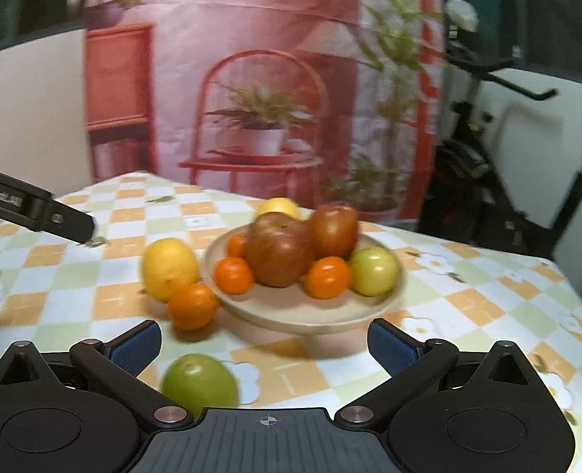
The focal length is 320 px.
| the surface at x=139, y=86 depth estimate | 29 inches |
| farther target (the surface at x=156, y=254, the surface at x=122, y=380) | The surface at x=156, y=254 |
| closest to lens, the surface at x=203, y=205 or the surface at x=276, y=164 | The surface at x=203, y=205 |
